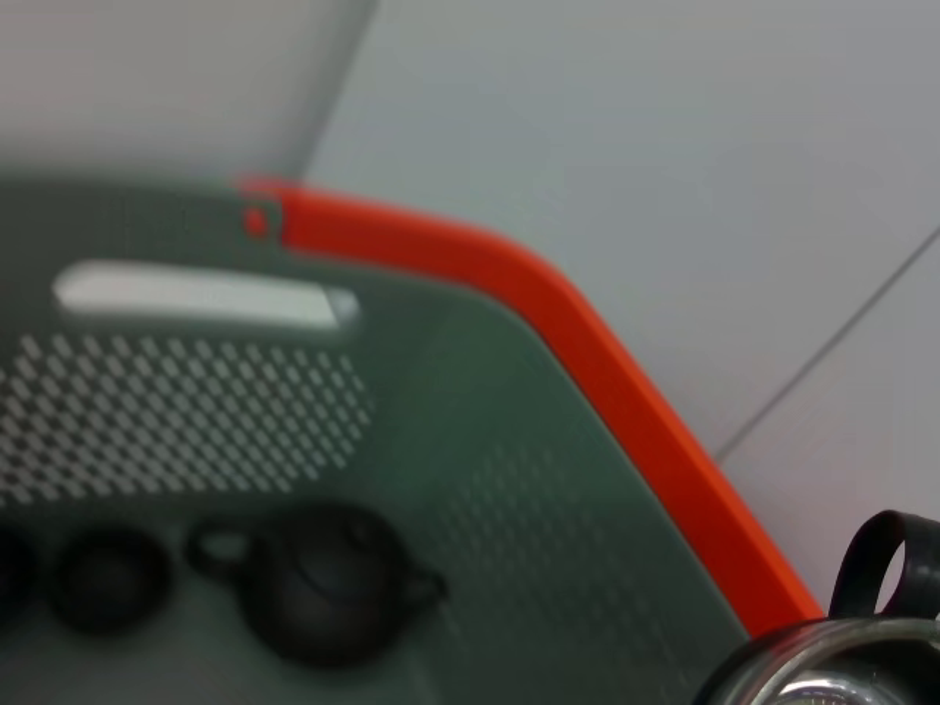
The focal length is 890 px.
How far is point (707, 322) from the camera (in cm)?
38.7
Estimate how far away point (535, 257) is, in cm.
37.3
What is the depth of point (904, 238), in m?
0.327
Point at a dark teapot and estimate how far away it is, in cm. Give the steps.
Pixel: (328, 583)
Opposite edges: (251, 628), (370, 511)
Size in the image = √((370 − 251)² + (628 − 511)²) = 167 px
Actual size ≈ 7.1 cm
Distance from the camera = focal length × actual size ÷ size in the image = 890 × 7.1 ÷ 167 = 37.8 cm
